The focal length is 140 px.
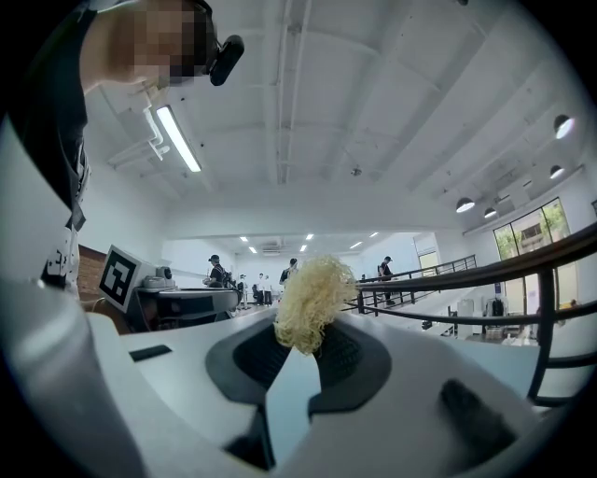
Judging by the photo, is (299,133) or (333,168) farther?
(333,168)

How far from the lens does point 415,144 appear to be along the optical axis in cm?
242.0

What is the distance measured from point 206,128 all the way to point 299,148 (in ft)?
6.01

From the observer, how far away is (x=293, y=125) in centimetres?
194.8

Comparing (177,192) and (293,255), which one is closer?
(177,192)

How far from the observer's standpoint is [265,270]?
5523 mm

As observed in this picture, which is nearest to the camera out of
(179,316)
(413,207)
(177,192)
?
(179,316)

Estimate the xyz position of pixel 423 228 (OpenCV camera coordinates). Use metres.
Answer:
(4.090, -0.410, 3.827)

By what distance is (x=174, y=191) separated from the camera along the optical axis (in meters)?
2.74

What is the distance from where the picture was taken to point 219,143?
213.8 cm

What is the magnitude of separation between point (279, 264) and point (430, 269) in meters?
5.56

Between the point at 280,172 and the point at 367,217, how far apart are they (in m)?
2.51

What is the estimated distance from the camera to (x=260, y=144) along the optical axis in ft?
7.77

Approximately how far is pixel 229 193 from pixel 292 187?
160.7 cm

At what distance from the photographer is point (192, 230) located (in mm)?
2912

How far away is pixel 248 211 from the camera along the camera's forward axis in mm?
3183

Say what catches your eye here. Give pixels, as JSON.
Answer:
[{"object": "scrubber", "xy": [310, 296]}]

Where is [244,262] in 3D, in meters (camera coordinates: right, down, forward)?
(-2.271, 0.901, 5.452)
